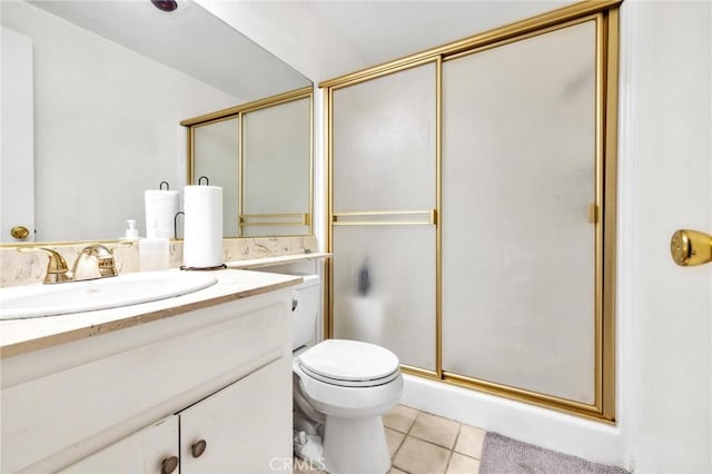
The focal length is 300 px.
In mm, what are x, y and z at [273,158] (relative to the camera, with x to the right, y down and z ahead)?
(-474, -448, 1730)

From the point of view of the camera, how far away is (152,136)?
43.5 inches

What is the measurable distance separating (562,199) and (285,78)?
1.56 metres

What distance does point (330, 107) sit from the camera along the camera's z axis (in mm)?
1964

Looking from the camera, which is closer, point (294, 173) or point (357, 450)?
point (357, 450)

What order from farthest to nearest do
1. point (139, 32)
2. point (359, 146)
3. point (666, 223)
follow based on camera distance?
point (359, 146) > point (139, 32) > point (666, 223)

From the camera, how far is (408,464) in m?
1.23

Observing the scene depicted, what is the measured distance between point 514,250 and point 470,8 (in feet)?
4.84

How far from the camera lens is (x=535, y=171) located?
4.51 feet

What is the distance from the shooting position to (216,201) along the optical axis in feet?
3.57

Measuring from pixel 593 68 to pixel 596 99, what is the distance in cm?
14

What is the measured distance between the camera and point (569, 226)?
1.32 metres

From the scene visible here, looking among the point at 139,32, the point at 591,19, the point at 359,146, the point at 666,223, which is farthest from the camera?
the point at 359,146

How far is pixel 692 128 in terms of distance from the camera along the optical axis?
443mm

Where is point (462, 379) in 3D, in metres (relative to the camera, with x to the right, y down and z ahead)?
(0.54, 0.73, 1.55)

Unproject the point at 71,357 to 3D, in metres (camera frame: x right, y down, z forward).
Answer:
(-0.43, 0.18, 0.46)

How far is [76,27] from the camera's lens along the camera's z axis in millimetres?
916

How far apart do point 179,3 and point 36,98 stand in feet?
2.26

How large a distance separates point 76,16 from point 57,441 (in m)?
1.15

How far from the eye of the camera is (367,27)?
2.01 meters

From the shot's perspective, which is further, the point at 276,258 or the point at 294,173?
the point at 294,173

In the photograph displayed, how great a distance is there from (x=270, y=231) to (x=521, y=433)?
5.11ft
